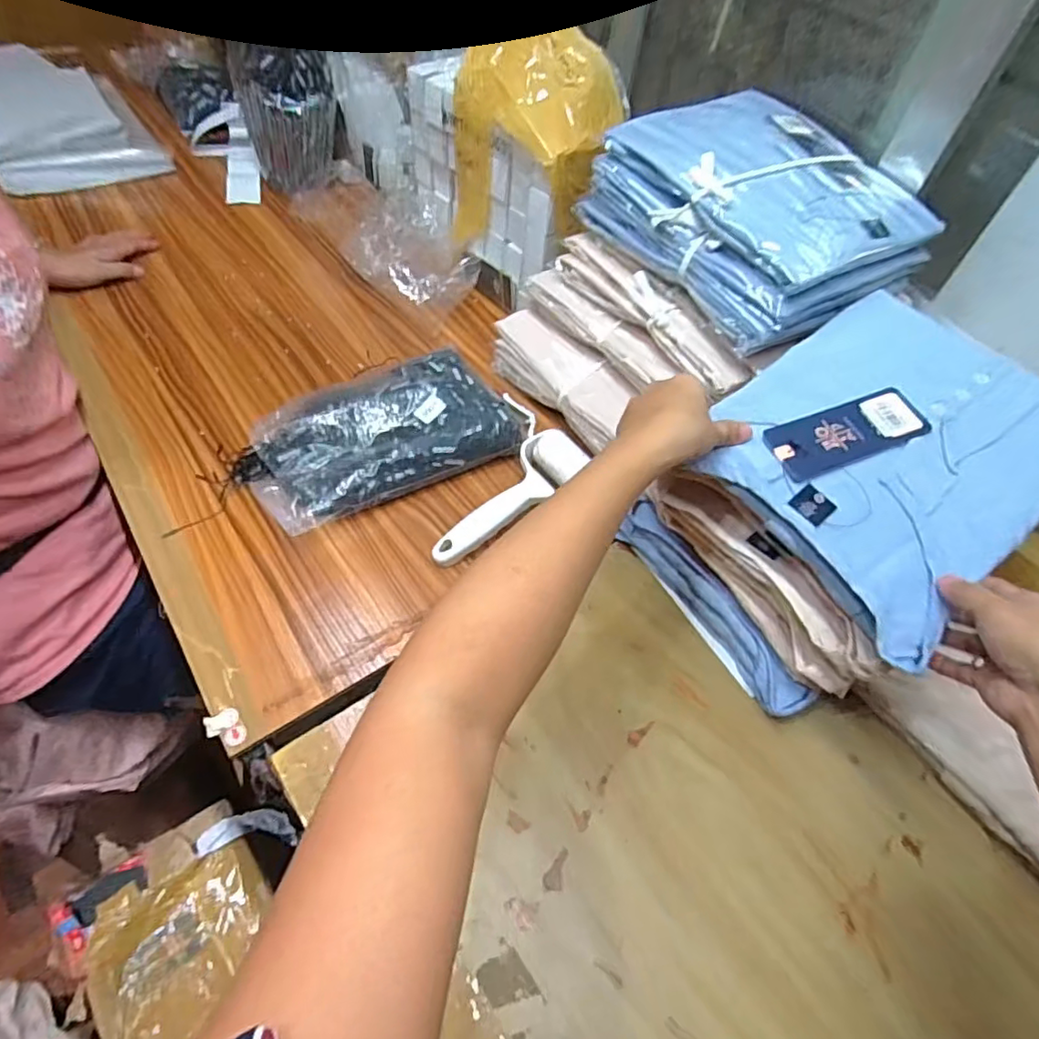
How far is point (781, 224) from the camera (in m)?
0.52
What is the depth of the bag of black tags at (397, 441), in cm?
60.8
